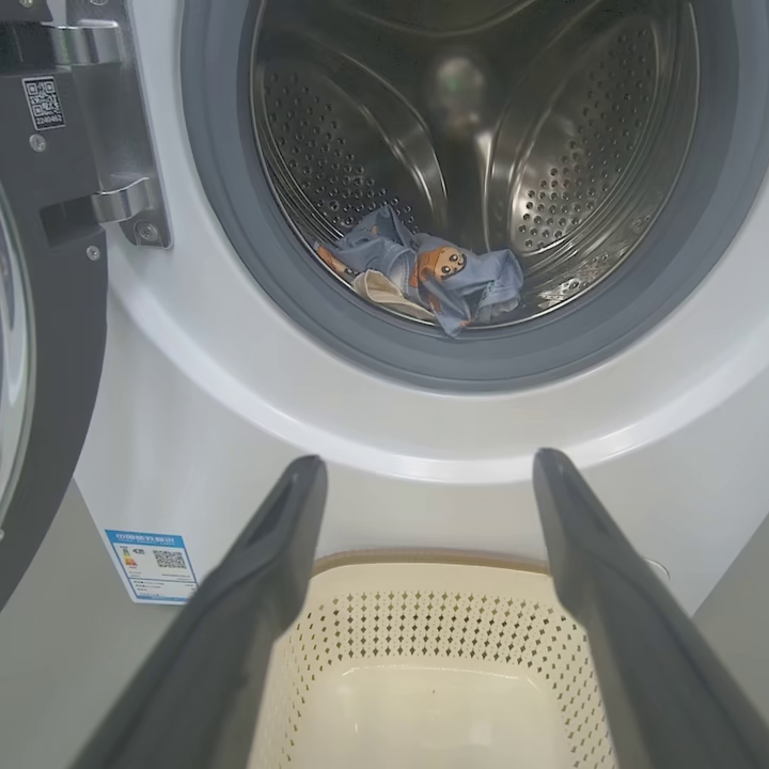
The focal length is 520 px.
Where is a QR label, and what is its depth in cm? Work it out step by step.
Location: (42, 103)
Edges: (37, 77), (51, 128)
Size in the image = sqrt((51 - 37)^2 + (128 - 77)^2) = 53 px
Actual size: about 2.0 cm
Depth = focal length * actual size / size in the image = 520 * 2.0 / 53 = 19.6 cm
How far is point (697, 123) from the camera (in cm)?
31.0
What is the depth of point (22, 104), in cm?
19.9
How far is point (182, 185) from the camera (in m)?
0.285
